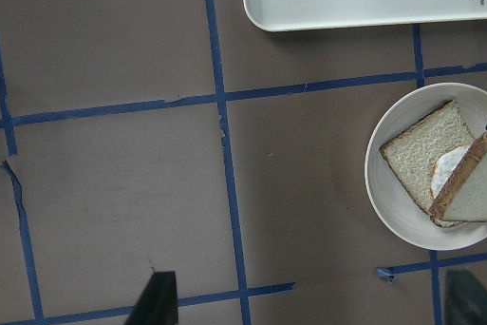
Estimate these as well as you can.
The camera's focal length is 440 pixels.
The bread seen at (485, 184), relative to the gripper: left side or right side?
I'm going with right.
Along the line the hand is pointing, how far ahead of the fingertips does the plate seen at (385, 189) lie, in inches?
I'd say 14.4 in.
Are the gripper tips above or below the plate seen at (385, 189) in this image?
In the image, the gripper tips are below the plate seen at (385, 189).
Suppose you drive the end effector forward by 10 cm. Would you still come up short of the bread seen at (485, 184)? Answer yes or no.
Yes
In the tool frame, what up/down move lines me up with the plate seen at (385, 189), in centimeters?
Go 6.3 cm down.
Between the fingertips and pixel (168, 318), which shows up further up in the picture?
The fingertips are further up in the picture.
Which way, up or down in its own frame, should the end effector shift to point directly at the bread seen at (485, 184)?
It's down.
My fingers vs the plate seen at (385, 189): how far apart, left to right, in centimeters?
12.0 cm to the right, approximately.
